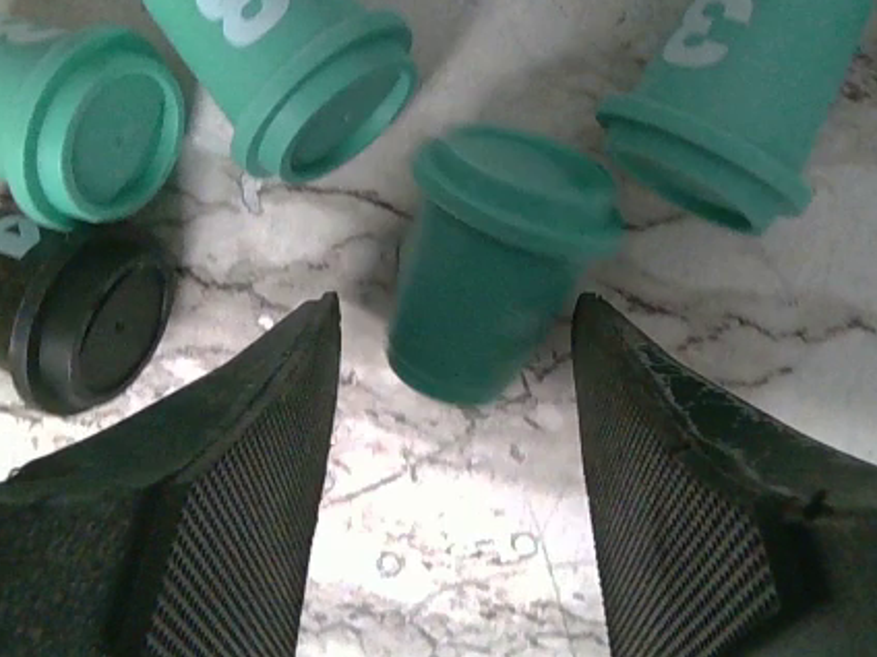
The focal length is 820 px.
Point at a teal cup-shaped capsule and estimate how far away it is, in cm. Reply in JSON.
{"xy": [65, 114], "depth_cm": 12.6}
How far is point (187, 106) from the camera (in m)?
0.16
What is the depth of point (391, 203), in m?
0.16
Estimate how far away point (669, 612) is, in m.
0.08
